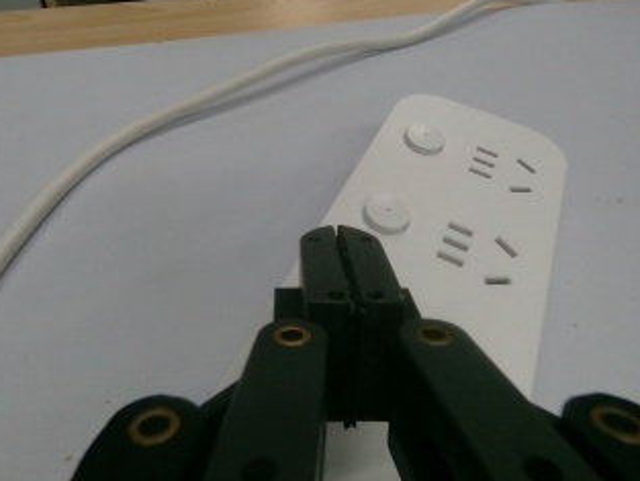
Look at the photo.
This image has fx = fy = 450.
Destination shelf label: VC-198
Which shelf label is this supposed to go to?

It should go to the shelf labelled VC-198.

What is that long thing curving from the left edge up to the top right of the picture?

A white cable

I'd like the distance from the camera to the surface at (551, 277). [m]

0.175m

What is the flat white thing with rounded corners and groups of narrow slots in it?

A power strip

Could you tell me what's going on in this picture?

A black gripper with its jaws closed is reaching over a white power strip on a pale surface. The strip has round buttons and sets of outlet slots. A white cable curves across the surface behind it, with a wood-coloured strip along the top edge.

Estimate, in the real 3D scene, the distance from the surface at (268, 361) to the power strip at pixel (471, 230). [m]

0.095m

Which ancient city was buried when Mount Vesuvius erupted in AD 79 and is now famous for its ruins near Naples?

Pompeii was buried by the eruption of Mount Vesuvius.

